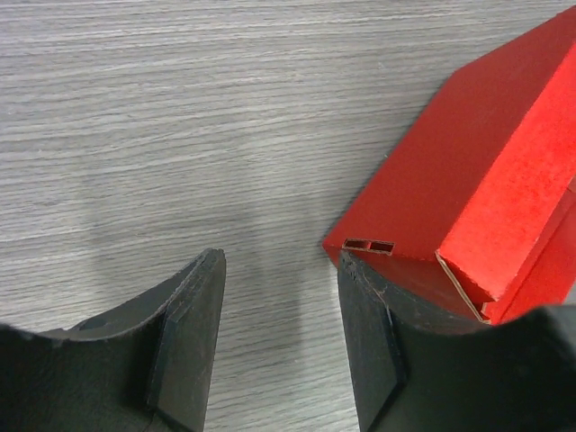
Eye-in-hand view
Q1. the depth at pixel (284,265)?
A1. It's about 17.4 cm away.

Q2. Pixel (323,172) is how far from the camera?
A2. The camera is 18.3 cm from pixel (323,172).

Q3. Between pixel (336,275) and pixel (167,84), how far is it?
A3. About 12.7 cm, straight-line.

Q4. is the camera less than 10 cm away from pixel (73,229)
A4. No

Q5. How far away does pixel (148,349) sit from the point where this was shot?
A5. It's roughly 6.8 cm from the lens.

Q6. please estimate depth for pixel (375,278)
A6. I'd say 11.0 cm.

